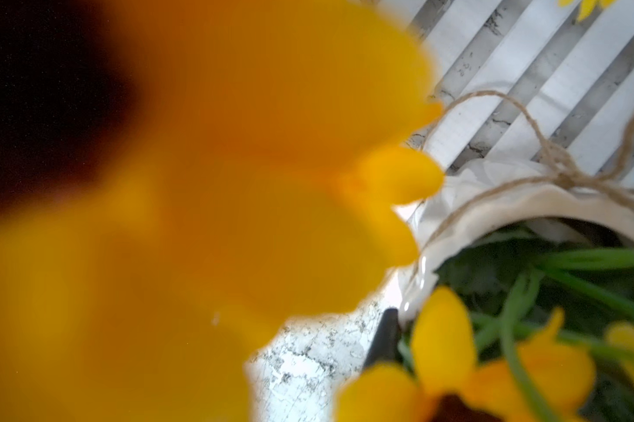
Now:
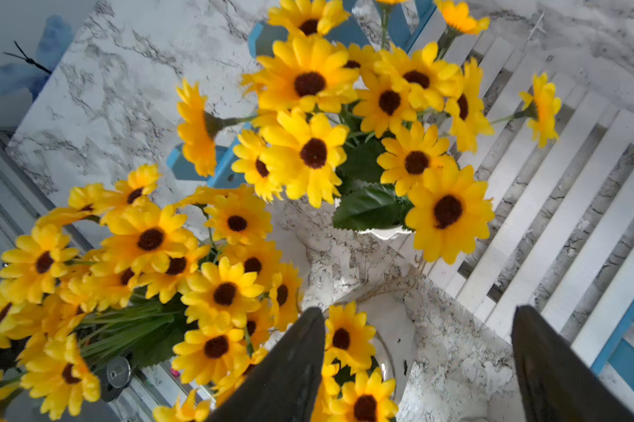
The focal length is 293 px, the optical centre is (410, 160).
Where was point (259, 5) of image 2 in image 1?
out of view
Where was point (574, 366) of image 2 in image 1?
on the gripper
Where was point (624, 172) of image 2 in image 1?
out of view
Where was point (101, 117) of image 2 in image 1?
out of view
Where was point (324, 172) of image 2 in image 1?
moved
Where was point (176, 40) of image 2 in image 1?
out of view
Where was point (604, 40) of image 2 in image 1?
out of view
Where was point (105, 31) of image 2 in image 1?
out of view
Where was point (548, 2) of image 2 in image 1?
out of view
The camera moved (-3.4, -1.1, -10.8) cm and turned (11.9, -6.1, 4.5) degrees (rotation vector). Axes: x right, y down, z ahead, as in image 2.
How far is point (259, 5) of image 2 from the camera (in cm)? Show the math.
Same point in image 1: out of view, so can't triangulate
Estimated depth ≈ 34.7 cm
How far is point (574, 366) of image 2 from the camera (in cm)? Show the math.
Same point in image 1: it moves with the camera, so can't triangulate
Estimated depth ≈ 7.0 cm
